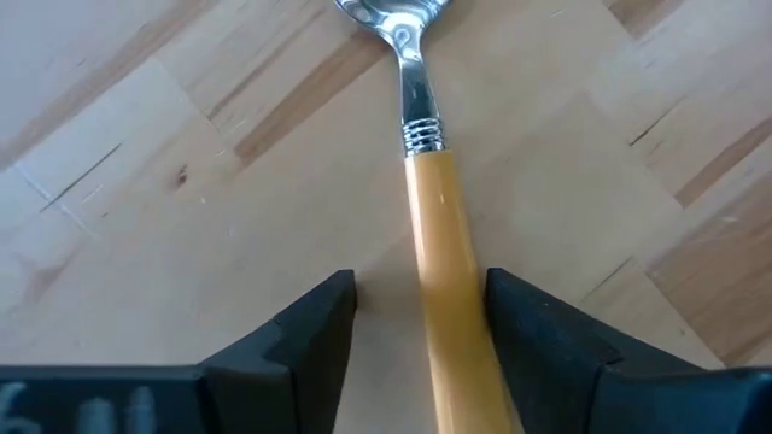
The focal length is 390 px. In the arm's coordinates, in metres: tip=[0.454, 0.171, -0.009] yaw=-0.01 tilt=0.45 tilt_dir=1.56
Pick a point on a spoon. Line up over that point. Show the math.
Spoon: at (430, 181)
Where the gripper would land: (424, 288)
Offset right in the image ≈ 0.001 m
Offset up in the image ≈ 0.027 m
Image right, in the arm's axes = (cos(yaw), sin(yaw)) = (cos(-0.01), sin(-0.01)) = (1.000, -0.010)
Image up, in the arm's axes = (-sin(yaw), cos(yaw)) = (0.010, 1.000)
Move = offset right · image right + offset up · image up = 0.001 · (1.000, -0.010) + 0.027 · (0.010, 1.000) = (0.001, 0.027) m
Goal = tip + move = (0.454, 0.171) + (0.001, 0.027) = (0.455, 0.198) m
Length of the move = √(0.001² + 0.027²) = 0.027 m
Lined up before the move (within 0.02 m)? 0.027 ≥ 0.02, so no
